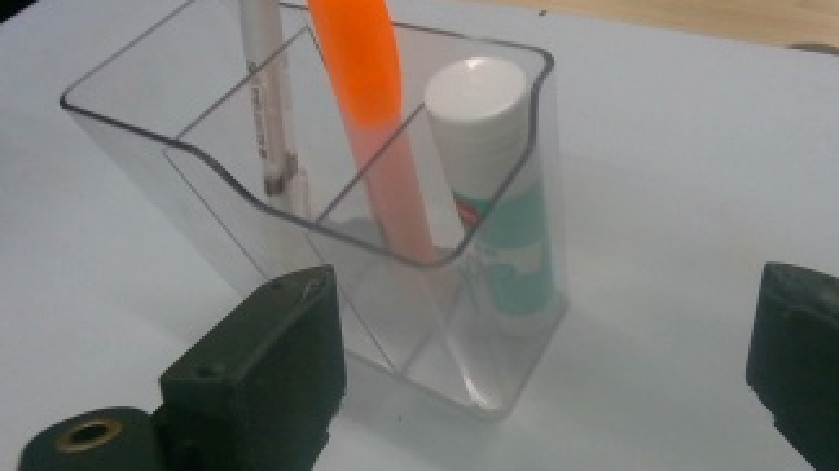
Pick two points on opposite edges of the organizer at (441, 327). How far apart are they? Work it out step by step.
Actual size ≈ 14.7 cm
Opposite edges: (139, 39), (564, 266)
Apparent size = √((564 - 139)² + (266 - 39)²) = 482 px
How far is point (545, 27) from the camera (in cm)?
32.7
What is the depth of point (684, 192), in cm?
24.0
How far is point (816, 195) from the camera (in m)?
0.23
